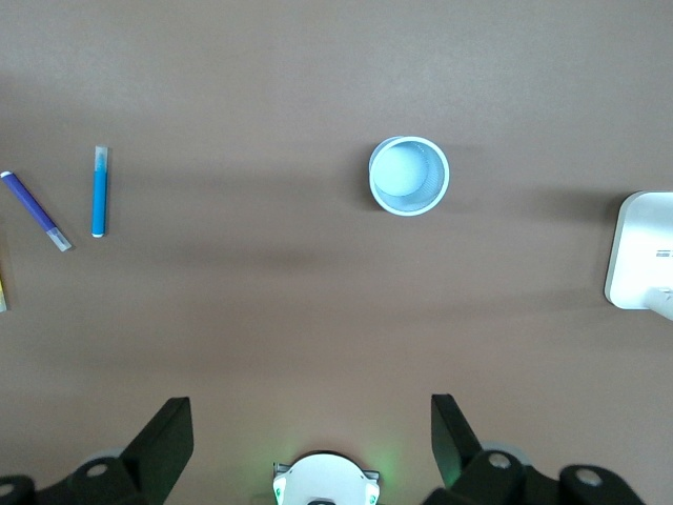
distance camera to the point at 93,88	21.1 inches
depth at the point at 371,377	25.7 inches
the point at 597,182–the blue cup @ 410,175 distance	9.9 inches
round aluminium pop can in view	no
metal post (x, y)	metal post not found
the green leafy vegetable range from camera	green leafy vegetable not found
